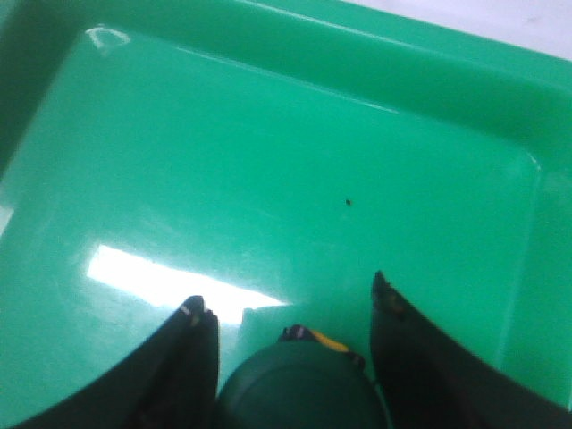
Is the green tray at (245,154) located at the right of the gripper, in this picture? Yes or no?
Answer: No
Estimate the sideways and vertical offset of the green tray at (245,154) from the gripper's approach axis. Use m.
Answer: Left 0.020 metres / up 0.024 metres
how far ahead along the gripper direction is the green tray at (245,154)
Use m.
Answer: 0.091 metres
